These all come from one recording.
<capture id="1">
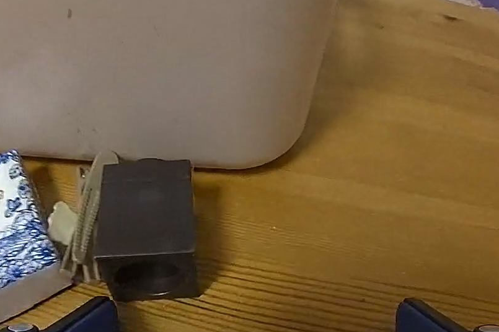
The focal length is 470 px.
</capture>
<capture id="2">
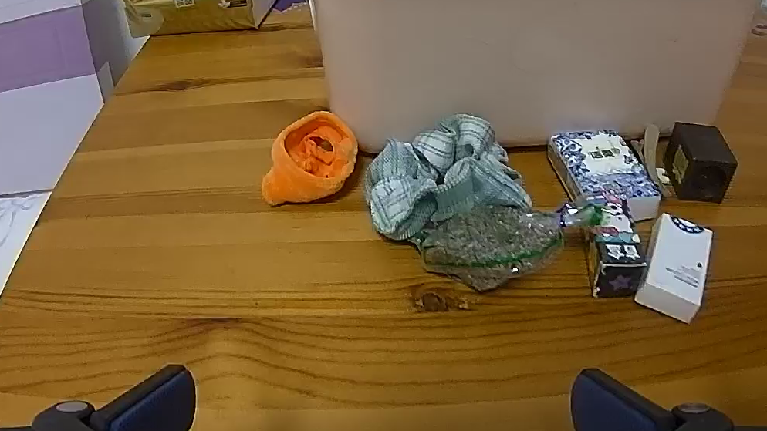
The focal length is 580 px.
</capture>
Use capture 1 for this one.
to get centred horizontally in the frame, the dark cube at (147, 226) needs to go right.
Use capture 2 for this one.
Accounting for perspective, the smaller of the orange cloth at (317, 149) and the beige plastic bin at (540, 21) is the orange cloth.
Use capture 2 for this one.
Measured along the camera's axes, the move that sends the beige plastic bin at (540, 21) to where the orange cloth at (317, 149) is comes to 120 mm left, 61 mm down and 59 mm forward.
